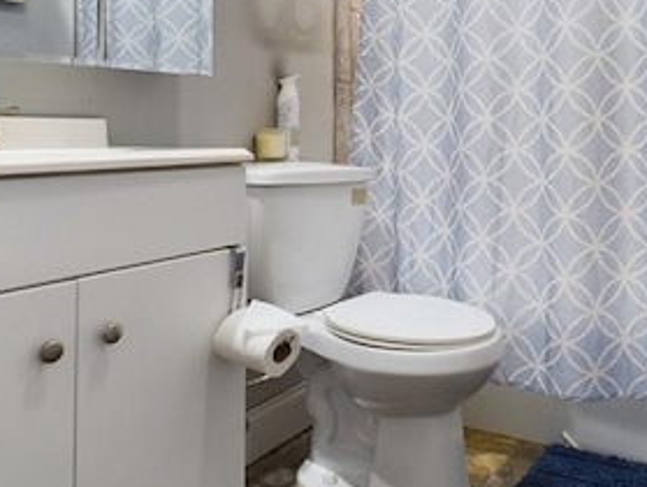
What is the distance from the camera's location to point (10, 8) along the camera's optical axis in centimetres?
131

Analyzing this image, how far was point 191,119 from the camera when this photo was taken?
1670 mm

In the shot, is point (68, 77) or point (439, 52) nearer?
point (68, 77)

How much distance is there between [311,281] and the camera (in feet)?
5.32

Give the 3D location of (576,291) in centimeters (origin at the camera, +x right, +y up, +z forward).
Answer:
(61, -11, 159)

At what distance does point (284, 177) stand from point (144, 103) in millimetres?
361

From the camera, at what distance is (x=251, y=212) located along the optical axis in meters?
1.52

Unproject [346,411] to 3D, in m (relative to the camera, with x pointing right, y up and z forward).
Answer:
(0.07, -0.39, 1.75)

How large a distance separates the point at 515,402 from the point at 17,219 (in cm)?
139

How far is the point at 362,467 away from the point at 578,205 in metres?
0.80

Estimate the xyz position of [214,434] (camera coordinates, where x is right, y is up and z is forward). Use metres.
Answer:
(-0.16, -0.30, 1.24)

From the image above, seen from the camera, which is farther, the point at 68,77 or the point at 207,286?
the point at 68,77

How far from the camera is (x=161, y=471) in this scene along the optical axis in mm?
1157

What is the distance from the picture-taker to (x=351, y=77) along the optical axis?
2.14 m

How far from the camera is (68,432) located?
1.02 meters

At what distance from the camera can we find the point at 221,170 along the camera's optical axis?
1186 mm

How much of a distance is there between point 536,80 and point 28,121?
1.09 metres

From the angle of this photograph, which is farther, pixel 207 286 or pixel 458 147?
pixel 458 147

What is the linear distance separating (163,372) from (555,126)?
1.02 metres

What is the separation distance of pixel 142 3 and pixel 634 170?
1.17 m

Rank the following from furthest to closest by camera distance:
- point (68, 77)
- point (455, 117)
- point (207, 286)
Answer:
point (455, 117)
point (68, 77)
point (207, 286)

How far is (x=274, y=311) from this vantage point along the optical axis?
47.8 inches

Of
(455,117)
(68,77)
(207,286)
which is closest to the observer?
(207,286)
